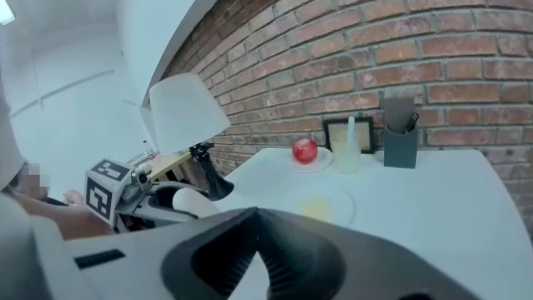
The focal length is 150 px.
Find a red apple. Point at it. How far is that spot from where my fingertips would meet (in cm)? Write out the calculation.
Where the fingertips would meet: pixel (258, 211), depth ≈ 10.7 cm
Red apple: pixel (303, 149), depth ≈ 41.8 cm
Forward = object depth - fingertip depth = 41.8 - 10.7 = 31.1 cm
Right of the fingertips ≈ 10.6 cm
Down from the fingertips ≈ -2.7 cm
Distance = sqrt(forward^2 + right^2 + down^2) = sqrt(31.1^2 + 10.6^2 + (-2.7)^2) = 33.0 cm
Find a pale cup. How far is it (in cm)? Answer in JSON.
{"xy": [349, 154], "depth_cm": 32.2}
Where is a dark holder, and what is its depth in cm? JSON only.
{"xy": [400, 145], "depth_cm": 27.9}
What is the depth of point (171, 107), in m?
0.304
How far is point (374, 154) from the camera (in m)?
0.374
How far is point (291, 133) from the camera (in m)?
0.556
